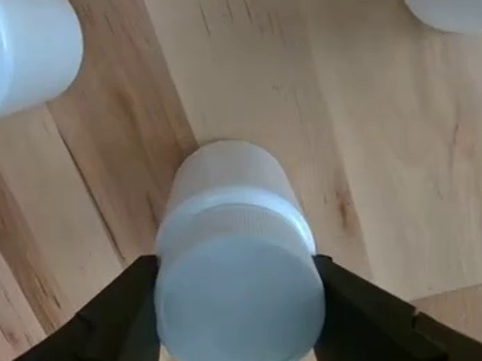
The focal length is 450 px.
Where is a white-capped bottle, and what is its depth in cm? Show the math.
Position in the image: (235, 283)
Endpoints: (160, 261), (313, 261)
Span in the image = 313 − 160 = 153 px
Physical span ≈ 3.1 cm
Depth = focal length × physical span / span in the image = 450 × 3.1 / 153 = 9.1 cm
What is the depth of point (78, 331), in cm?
6.9
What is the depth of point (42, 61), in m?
0.116
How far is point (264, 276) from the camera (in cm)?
8.9
